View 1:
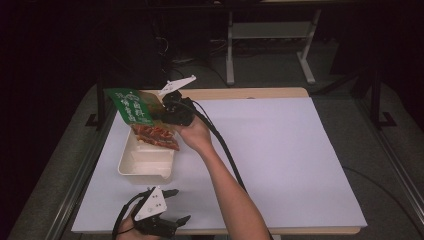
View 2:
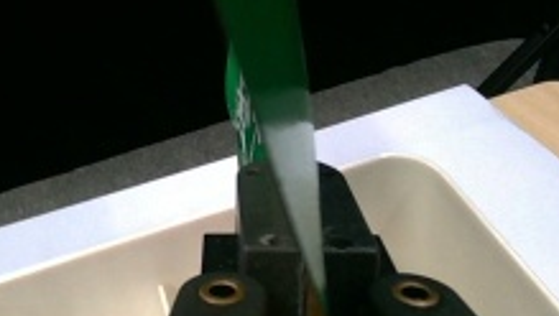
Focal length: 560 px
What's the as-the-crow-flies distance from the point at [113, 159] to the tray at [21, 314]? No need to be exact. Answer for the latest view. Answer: 92 cm
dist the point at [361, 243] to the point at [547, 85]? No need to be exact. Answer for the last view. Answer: 49 cm
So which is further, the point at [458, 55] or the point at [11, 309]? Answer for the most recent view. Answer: The point at [458, 55]
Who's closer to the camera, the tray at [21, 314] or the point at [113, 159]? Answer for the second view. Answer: The tray at [21, 314]
